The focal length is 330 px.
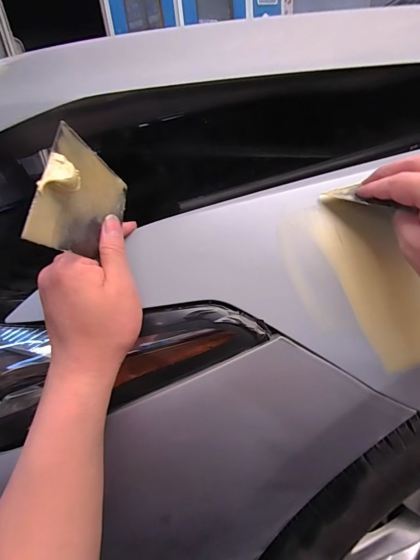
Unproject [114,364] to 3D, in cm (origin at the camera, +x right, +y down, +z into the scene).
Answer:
(-6.9, 6.1, 24.0)

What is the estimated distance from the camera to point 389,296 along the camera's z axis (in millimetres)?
284

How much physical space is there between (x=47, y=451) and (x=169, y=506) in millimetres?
155

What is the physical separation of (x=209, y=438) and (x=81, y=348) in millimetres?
148

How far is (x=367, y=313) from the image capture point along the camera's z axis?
28.4 centimetres

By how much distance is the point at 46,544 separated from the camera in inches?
7.94

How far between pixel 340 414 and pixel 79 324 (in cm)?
23.0

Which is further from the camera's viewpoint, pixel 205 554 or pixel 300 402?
pixel 205 554

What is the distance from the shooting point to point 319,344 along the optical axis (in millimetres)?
283

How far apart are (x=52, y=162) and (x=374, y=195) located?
8.92 inches

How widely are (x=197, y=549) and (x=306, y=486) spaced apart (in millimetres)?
134

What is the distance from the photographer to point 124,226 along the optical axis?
293 mm

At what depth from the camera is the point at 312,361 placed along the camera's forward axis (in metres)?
0.283

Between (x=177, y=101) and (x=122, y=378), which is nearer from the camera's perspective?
(x=122, y=378)

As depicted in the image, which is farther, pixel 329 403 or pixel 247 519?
pixel 247 519

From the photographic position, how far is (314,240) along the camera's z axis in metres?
0.291

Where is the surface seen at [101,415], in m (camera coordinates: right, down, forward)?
(-0.079, 0.099, 0.243)

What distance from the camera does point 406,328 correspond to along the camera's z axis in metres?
0.282

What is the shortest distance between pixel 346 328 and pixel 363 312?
2.0cm

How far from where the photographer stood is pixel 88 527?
0.227 meters

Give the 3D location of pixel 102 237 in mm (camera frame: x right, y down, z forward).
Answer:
(-81, -32, 251)

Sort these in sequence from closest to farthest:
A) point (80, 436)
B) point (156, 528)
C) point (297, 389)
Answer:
point (80, 436), point (297, 389), point (156, 528)

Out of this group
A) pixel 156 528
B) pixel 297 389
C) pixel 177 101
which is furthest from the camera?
pixel 177 101
